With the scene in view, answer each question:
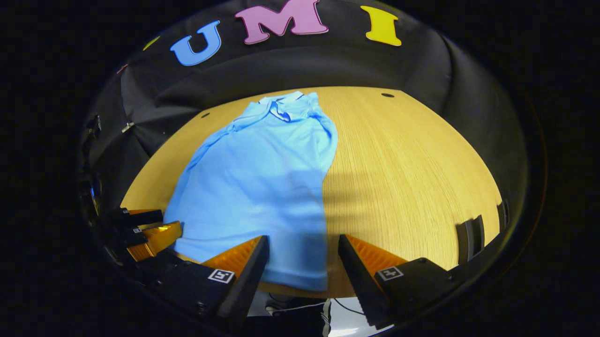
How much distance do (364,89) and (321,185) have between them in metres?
0.608

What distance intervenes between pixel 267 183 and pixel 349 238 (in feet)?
0.470

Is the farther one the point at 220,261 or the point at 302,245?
the point at 302,245

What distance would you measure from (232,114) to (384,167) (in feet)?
1.800

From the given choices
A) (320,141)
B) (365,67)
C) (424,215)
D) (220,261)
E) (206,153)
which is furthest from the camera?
(365,67)

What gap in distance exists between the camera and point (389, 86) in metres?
0.523

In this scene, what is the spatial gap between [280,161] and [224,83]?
0.664 metres

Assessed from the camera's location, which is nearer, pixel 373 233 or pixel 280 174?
pixel 373 233

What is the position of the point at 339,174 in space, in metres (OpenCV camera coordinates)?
(0.058, 0.004, 0.217)

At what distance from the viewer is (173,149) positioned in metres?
0.426

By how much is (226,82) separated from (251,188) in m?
0.690

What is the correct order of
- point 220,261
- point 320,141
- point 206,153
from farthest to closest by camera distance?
point 206,153, point 320,141, point 220,261

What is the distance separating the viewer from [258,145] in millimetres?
294

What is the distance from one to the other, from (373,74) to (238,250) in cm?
79.2

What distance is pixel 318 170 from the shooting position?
225 millimetres

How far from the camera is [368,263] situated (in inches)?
3.19

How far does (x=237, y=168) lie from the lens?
0.253 m

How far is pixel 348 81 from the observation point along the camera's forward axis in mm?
547

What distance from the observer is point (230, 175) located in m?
0.244

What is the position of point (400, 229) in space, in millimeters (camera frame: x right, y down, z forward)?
(121, 79, 142)

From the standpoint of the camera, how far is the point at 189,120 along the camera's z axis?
2.263 feet

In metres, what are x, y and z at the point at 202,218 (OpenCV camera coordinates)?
(-0.154, 0.082, 0.189)

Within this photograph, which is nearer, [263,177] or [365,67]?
[263,177]
